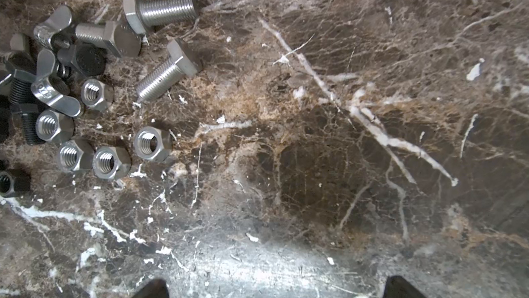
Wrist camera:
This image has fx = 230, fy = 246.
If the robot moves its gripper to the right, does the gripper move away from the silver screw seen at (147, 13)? yep
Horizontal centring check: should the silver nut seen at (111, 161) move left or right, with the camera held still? right
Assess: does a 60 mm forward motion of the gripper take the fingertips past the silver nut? nope
